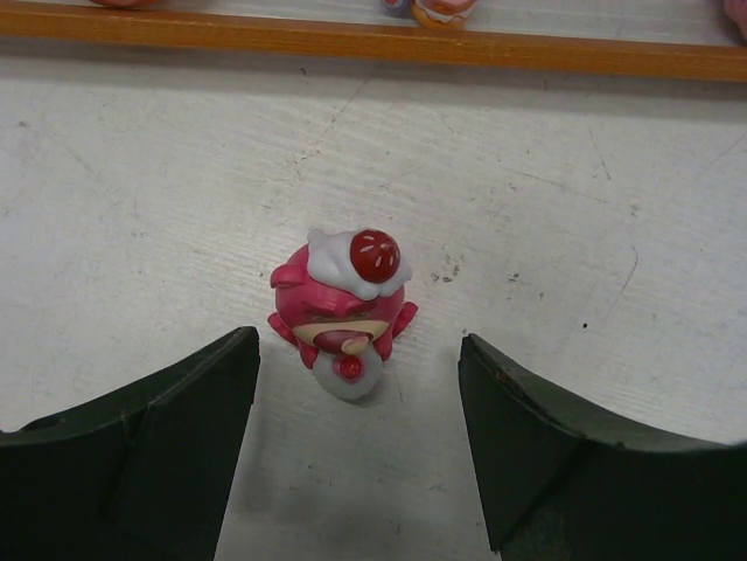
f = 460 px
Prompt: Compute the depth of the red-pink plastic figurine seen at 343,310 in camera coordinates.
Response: 4.5 in.

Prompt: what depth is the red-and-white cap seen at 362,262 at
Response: 4.4 in.

